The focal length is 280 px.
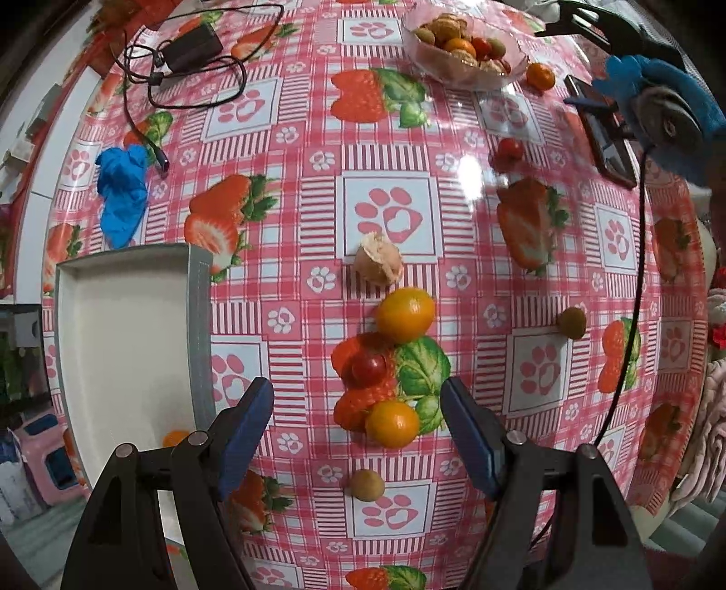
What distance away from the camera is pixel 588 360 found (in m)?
0.189

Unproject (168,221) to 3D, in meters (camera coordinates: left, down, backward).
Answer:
(0.163, -0.076, -0.193)

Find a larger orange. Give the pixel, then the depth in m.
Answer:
(405, 314), 0.163 m

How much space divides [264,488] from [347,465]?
0.078m

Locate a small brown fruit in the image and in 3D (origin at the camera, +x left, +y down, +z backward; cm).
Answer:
(366, 484), at (-0.7, 12.6, -17.2)

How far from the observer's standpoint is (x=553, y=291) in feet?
0.621

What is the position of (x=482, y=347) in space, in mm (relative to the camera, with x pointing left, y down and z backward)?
(-93, 28, -190)

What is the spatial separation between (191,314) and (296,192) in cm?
11.5

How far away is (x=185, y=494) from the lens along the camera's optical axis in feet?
0.157

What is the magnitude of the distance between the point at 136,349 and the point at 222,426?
0.625ft

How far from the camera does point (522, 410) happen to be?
189mm

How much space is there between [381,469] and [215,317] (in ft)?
0.568

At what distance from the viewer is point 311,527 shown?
0.625 ft

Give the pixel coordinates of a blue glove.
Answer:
(123, 195)

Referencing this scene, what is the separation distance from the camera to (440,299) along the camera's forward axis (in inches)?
7.51

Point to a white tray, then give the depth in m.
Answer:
(123, 345), 0.191 m

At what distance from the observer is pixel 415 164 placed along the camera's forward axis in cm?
19.0

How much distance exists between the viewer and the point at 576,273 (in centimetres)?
19.0

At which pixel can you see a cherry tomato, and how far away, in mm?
[369, 369], 173 mm

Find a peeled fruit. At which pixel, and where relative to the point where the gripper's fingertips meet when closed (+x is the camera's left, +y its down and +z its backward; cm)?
(378, 266), offset (-1.3, -6.0, -3.3)
